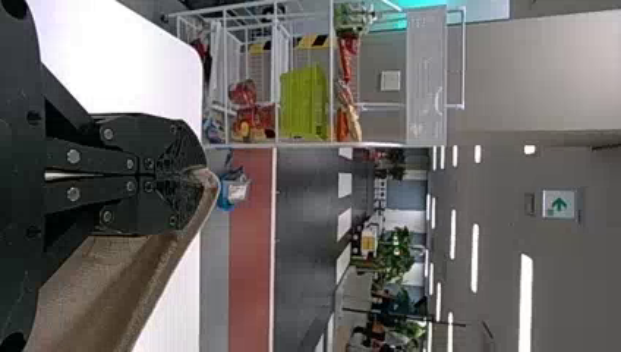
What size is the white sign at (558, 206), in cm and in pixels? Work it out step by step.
True size ≈ 21.9 cm
Opposite edges: (558, 191), (558, 217)
Apparent size = 217 - 191 = 26 px
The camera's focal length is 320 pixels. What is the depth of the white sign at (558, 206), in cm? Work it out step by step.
Distance = focal length · true size / apparent size = 320 · 21.9 / 26 = 269.5 cm
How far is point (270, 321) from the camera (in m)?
3.189
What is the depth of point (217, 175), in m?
2.200
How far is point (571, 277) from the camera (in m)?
2.707
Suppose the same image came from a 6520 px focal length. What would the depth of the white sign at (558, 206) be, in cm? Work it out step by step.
Distance = focal length · true size / apparent size = 6520 · 21.9 / 26 = 5491.8 cm
